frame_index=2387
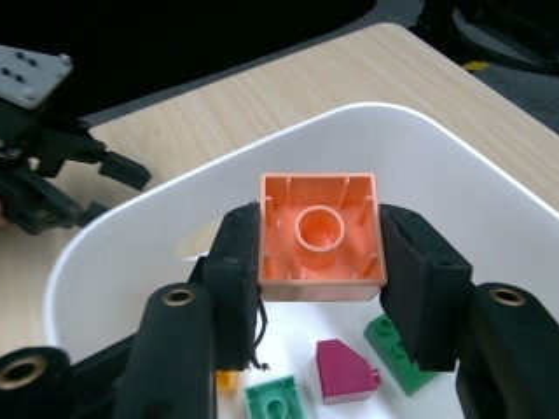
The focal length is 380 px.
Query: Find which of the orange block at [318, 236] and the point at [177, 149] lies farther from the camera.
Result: The point at [177, 149]
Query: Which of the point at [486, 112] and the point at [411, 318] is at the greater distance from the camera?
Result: The point at [486, 112]
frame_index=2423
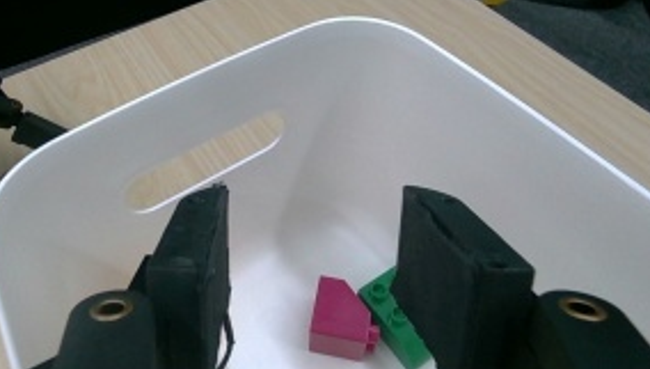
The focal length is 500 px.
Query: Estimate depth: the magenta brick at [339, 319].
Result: About 25.1 cm
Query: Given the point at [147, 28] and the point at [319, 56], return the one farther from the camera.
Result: The point at [147, 28]
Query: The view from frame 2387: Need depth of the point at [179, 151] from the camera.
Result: About 38.2 cm
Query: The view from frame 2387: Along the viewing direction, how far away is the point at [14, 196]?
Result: About 24.1 cm
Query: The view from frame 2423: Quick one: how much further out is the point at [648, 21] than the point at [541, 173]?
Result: About 134.2 cm
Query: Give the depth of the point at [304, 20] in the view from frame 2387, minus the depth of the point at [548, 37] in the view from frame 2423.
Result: -57.4 cm
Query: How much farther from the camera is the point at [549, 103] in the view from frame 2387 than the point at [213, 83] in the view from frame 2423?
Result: 110.2 cm
